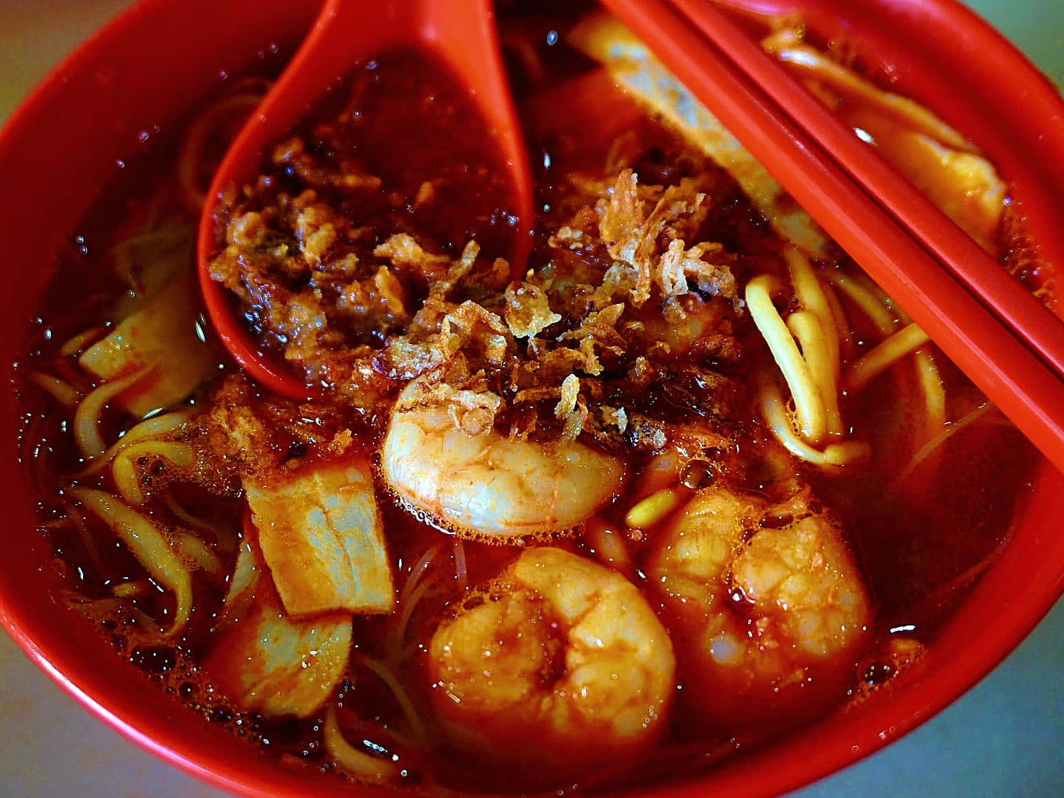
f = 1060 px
The real-world width of the pork belly slice near (324, 539) is close to 2.1 centimetres.
The span of the shrimp near (553, 667) from edge to edge is 3.7 centimetres.
From the look of it, the pork belly slice near (324, 539) is 18.3 centimetres from the camera.
